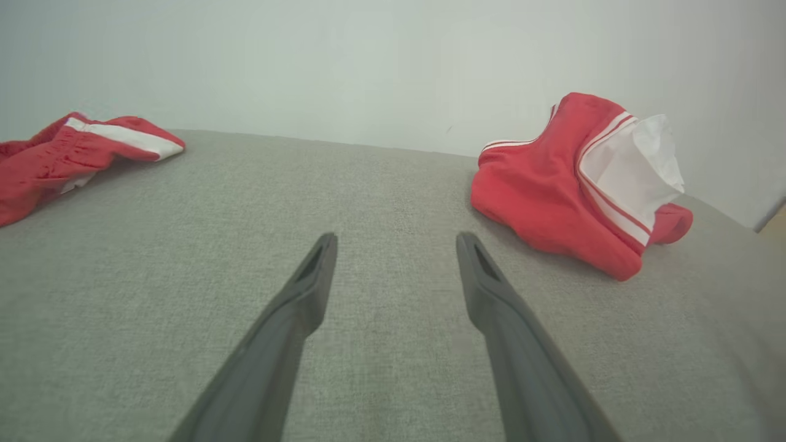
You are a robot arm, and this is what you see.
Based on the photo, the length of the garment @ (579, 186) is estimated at 0.229 m.
